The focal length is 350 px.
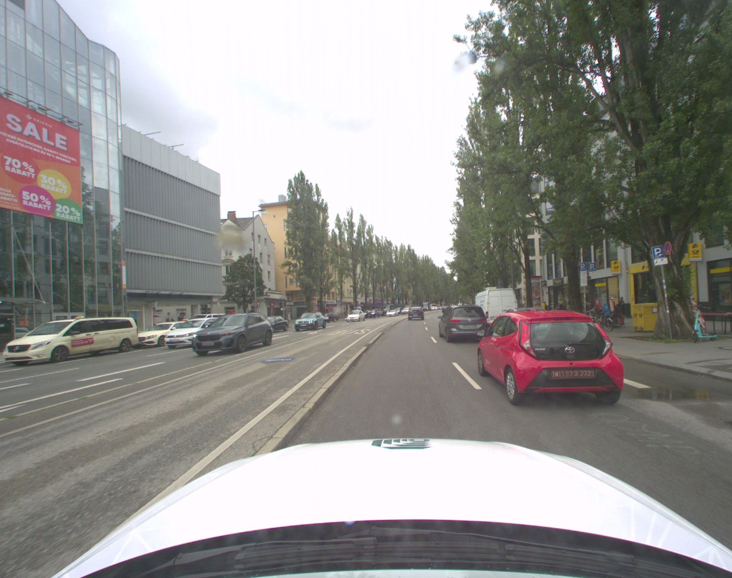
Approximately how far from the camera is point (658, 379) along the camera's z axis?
6.34 meters

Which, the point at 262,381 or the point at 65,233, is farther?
the point at 65,233

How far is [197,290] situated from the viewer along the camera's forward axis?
45030 mm

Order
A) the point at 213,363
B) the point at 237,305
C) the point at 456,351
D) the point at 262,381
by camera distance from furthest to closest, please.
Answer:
1. the point at 237,305
2. the point at 456,351
3. the point at 213,363
4. the point at 262,381

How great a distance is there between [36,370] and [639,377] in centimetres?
1779

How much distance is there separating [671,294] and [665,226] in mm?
2529

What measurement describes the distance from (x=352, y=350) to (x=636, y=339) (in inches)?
438

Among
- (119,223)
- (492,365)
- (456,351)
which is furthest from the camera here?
(119,223)

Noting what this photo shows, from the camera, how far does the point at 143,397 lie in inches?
249

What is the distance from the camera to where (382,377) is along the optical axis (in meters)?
7.60

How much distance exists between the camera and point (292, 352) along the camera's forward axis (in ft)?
40.0

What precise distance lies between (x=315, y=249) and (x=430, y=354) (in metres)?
52.7

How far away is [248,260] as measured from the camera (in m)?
59.4

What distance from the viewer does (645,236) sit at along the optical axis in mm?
13920

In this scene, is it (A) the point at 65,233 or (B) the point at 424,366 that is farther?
(A) the point at 65,233

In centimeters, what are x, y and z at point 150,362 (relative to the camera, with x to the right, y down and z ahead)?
(-765, 262, 1336)

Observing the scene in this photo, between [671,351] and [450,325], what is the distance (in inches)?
289

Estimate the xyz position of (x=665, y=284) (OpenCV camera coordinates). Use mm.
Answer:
(10335, -147, 11355)

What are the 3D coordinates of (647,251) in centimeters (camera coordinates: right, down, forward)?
(1135, -150, 1340)

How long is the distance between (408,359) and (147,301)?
39.2 m

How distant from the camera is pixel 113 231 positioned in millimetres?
31889

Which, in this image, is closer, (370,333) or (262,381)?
(262,381)

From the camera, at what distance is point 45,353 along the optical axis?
15821mm
